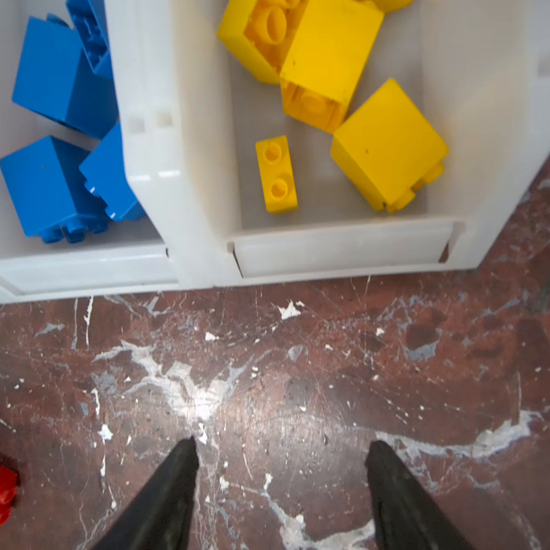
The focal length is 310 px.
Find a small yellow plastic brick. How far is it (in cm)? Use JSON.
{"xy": [339, 27], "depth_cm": 13.1}
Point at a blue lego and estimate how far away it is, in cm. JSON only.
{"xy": [58, 211], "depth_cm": 15.4}
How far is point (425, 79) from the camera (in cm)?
15.4
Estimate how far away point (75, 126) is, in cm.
15.4
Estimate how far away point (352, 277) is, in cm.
17.3
